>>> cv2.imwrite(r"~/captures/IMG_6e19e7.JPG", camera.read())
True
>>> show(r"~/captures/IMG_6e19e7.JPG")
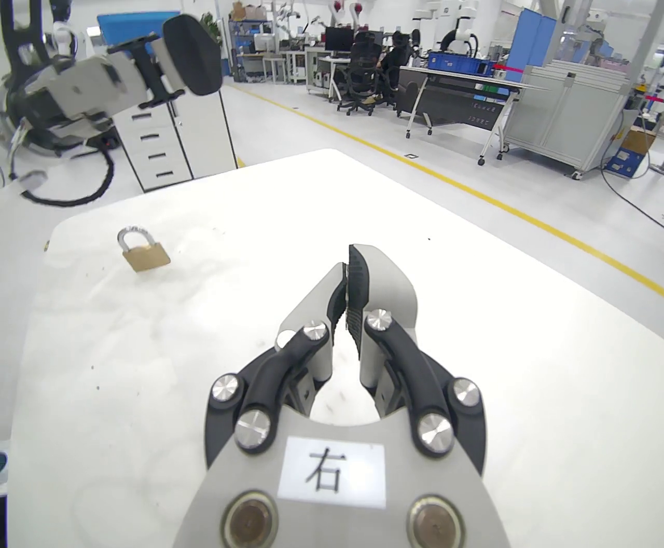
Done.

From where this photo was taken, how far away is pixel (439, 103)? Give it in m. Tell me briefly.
Pixel (439, 103) sits 2.87 metres from the camera.
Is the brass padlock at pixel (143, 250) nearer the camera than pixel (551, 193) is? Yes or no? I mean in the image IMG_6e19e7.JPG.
yes
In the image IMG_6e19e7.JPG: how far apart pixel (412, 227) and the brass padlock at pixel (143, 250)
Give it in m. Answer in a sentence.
Going straight from pixel (412, 227) to the brass padlock at pixel (143, 250) covers 0.38 metres.
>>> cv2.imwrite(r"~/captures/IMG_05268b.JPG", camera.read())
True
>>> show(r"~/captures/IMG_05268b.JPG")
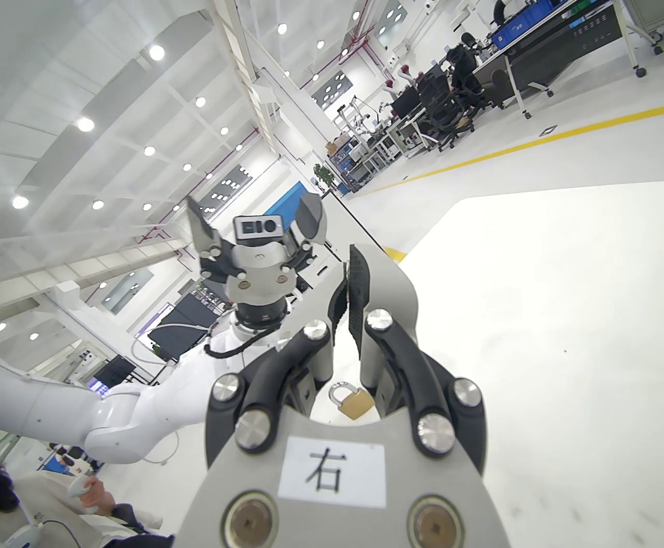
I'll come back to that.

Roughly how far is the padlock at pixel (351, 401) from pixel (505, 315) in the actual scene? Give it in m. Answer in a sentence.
The Euclidean distance from the padlock at pixel (351, 401) to pixel (505, 315) measures 0.24 metres.
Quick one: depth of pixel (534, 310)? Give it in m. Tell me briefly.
Pixel (534, 310) is at a depth of 0.27 metres.
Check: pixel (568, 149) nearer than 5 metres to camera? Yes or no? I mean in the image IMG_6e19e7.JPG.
yes
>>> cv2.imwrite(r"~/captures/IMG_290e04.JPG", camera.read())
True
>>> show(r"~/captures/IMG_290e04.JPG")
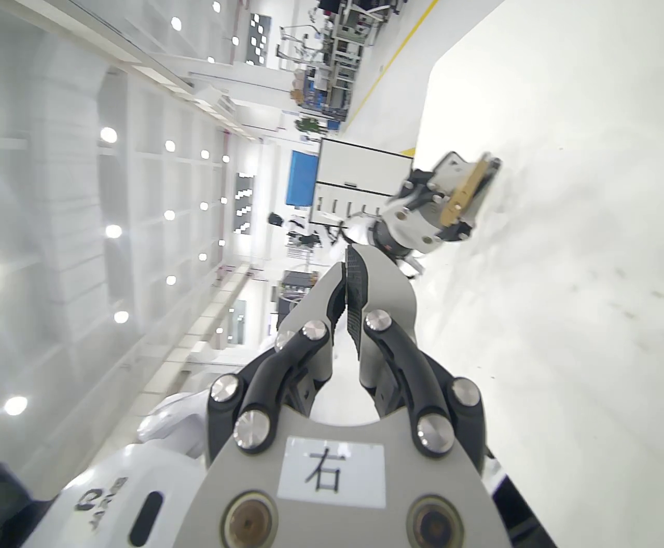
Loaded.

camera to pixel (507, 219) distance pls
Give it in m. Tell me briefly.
The z-distance from the camera to pixel (507, 219) is 0.32 metres.
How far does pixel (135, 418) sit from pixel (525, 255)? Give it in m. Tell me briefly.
The straight-line distance between pixel (525, 255) and pixel (135, 418) is 6.81 metres.
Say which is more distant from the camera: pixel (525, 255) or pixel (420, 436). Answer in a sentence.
Between pixel (420, 436) and pixel (525, 255), the one that lies farther from the camera is pixel (525, 255).
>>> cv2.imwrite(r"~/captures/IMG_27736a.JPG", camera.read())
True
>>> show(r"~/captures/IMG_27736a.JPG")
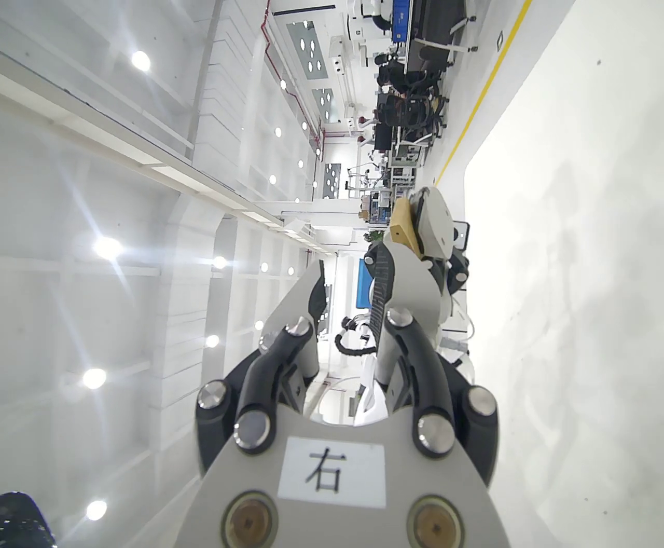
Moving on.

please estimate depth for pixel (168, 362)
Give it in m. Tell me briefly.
The distance between the lens and pixel (168, 362) is 3.84 metres.
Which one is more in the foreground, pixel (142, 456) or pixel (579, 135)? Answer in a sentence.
Of the two, pixel (142, 456) and pixel (579, 135), the one nearest the camera is pixel (579, 135).
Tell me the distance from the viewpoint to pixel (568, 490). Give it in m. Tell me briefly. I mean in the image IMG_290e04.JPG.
Pixel (568, 490) is at a depth of 0.19 metres.
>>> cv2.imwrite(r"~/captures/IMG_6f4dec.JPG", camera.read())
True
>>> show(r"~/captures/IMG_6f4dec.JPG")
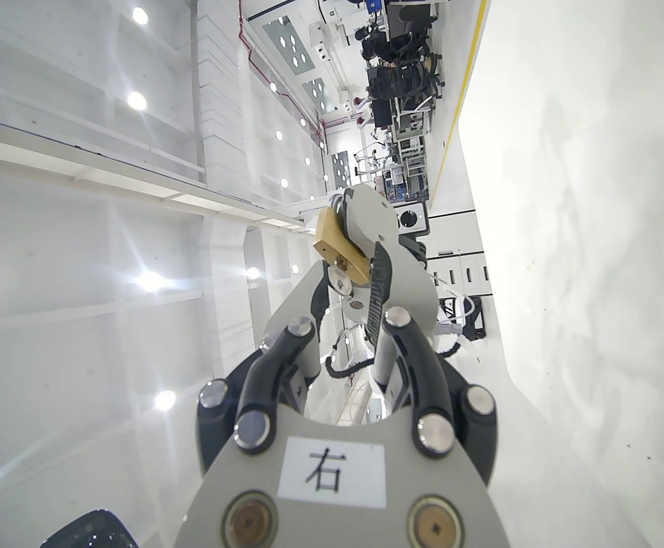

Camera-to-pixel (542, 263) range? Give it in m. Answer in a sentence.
From the viewpoint of this photo, pixel (542, 263) is 0.33 metres away.
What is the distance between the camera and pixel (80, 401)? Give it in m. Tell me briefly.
The depth of pixel (80, 401) is 2.19 metres.
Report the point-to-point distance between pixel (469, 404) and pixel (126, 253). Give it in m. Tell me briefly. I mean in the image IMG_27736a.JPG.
Going straight from pixel (469, 404) to pixel (126, 253) covers 4.24 metres.
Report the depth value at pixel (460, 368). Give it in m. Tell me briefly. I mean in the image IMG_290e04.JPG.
The depth of pixel (460, 368) is 0.37 metres.
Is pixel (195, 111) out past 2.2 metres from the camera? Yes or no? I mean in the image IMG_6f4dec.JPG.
yes
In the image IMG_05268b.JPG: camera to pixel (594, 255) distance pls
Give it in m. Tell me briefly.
The camera depth at pixel (594, 255) is 0.26 metres.
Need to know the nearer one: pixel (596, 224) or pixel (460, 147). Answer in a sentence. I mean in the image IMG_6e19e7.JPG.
Of pixel (596, 224) and pixel (460, 147), the camera is closer to pixel (596, 224).
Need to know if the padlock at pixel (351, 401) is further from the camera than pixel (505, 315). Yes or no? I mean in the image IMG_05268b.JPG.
yes
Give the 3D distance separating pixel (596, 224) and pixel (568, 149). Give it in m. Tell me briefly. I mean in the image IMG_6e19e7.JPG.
distance from pixel (596, 224) to pixel (568, 149) is roughly 1.07 metres
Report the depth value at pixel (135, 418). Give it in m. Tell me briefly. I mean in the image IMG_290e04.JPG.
The camera is separated from pixel (135, 418) by 4.64 metres.
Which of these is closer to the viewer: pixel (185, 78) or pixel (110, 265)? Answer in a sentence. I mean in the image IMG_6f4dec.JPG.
Measured from the camera, the closer of pixel (185, 78) and pixel (110, 265) is pixel (110, 265).
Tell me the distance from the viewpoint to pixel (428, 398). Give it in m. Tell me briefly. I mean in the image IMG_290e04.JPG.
Measured from the camera, pixel (428, 398) is 0.08 metres away.
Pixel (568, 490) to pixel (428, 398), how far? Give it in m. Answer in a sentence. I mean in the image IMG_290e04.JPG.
Pixel (428, 398) lies at a distance from pixel (568, 490) of about 0.28 metres.
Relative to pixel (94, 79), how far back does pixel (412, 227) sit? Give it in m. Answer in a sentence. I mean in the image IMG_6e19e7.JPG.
Pixel (412, 227) sits deeper in the scene than pixel (94, 79), by 0.23 metres.
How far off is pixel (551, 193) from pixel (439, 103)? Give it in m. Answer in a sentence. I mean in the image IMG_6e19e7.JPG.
In the real scene, pixel (439, 103) and pixel (551, 193) are separated by 1.67 metres, point to point.
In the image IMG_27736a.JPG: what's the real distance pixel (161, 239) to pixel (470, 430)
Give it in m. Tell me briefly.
The straight-line distance between pixel (161, 239) and pixel (470, 430) is 4.60 metres.
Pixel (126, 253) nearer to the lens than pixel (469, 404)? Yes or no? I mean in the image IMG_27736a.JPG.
no
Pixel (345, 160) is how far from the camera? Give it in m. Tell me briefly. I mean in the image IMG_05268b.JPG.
The camera sees pixel (345, 160) at a depth of 6.38 metres.
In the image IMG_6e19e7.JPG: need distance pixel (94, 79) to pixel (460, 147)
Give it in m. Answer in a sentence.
The real-world distance between pixel (94, 79) and pixel (460, 147) is approximately 3.41 metres.
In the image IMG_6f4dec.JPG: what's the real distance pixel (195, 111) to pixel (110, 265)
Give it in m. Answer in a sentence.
The direct distance between pixel (195, 111) and pixel (110, 265) works out to 2.91 metres.
